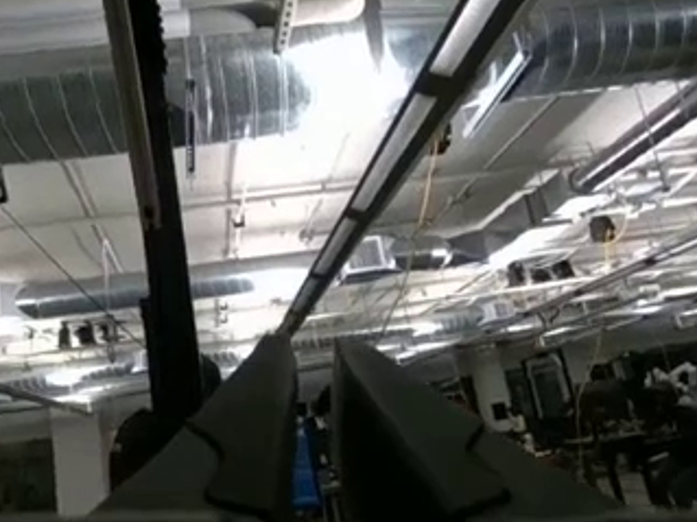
Along the viewing direction, how far away is the spot at pixel (422, 116) (m)? Reply in plain English.
The spot at pixel (422, 116) sits about 2.30 metres away.
How far apart, point to point, are the spot at pixel (250, 75) and the spot at pixel (385, 173) (m)? Reply in plain English.
Estimated: 0.63 metres.
How far away does the spot at pixel (250, 75) sit from the point where this was shot (m)? Reply in plain English.
It's about 2.58 metres away.
Judge whether the spot at pixel (385, 173) lies more than 4.8 metres away from the camera. Yes or no?
no
Tell me how far into the scene the spot at pixel (352, 306) sits, measured from the camera. I need it in m. Reply in plain English.
Around 6.02 metres.
What is the distance between the camera and the spot at pixel (676, 370) (m)? Reply in plain English.
About 6.22 metres.
